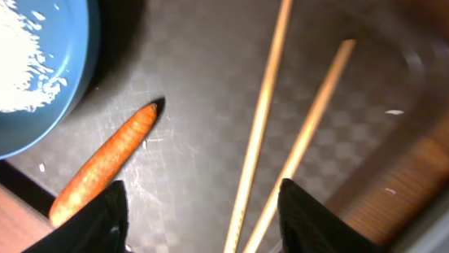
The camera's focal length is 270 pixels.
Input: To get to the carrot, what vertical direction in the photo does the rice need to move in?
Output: down
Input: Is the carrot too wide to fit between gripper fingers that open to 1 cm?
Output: yes
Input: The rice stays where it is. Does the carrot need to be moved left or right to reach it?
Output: left
